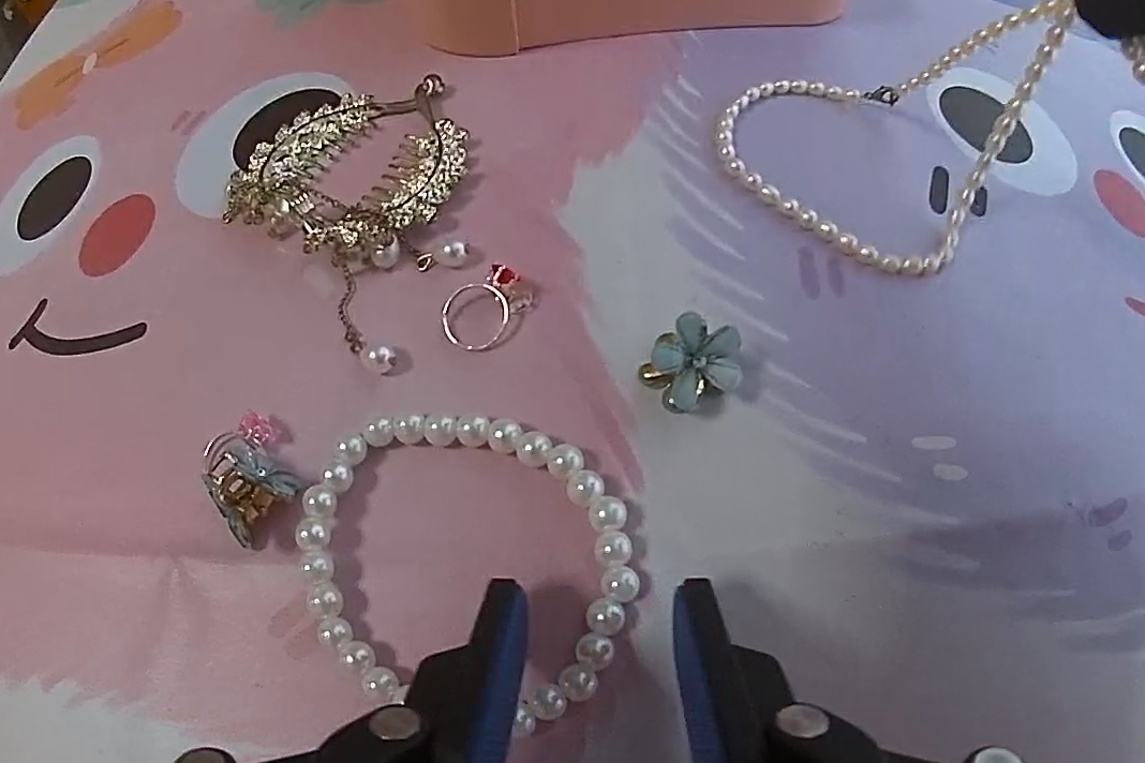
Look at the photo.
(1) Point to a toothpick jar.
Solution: This photo doesn't show any toothpick jar.
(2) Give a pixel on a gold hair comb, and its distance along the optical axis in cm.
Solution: column 342, row 174, 17.8 centimeters
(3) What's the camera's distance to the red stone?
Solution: 16.0 centimeters
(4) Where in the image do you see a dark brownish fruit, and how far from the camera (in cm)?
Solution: I don't see the dark brownish fruit anywhere in the frame.
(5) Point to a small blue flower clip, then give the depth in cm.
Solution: column 251, row 484, 13.7 centimeters
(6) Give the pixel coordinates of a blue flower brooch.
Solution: column 701, row 372
